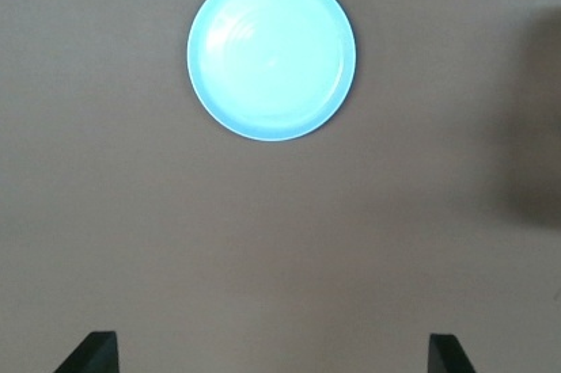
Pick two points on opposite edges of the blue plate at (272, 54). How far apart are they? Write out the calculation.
Real size ≈ 18.6 cm
Opposite edges: (186, 56), (355, 56)
Size in pixels = 355 − 186 = 169 px
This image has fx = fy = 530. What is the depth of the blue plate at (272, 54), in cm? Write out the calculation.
Depth = focal length × real size / size in pixels = 530 × 18.6 / 169 = 58.3 cm
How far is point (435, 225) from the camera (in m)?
0.630
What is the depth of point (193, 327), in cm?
66.2
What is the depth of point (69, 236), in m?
0.642
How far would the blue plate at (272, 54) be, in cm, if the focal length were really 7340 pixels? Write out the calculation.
Depth = focal length × real size / size in pixels = 7340 × 18.6 / 169 = 807.8 cm
